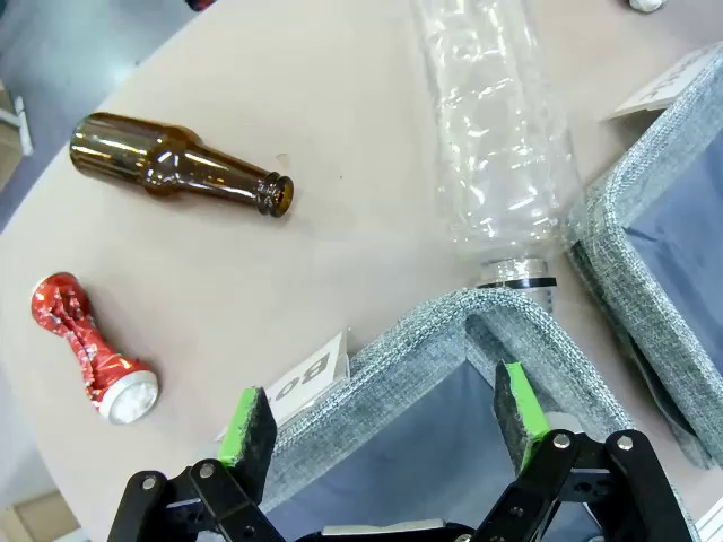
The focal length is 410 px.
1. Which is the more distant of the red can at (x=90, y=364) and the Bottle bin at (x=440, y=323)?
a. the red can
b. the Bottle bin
a
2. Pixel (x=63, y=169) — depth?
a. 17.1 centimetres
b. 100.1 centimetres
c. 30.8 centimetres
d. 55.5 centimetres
c
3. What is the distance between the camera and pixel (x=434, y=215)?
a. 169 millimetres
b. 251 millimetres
b
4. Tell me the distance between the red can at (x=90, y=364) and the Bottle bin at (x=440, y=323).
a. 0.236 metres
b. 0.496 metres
a
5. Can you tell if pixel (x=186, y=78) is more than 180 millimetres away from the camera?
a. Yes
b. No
a
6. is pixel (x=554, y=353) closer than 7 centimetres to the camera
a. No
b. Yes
a
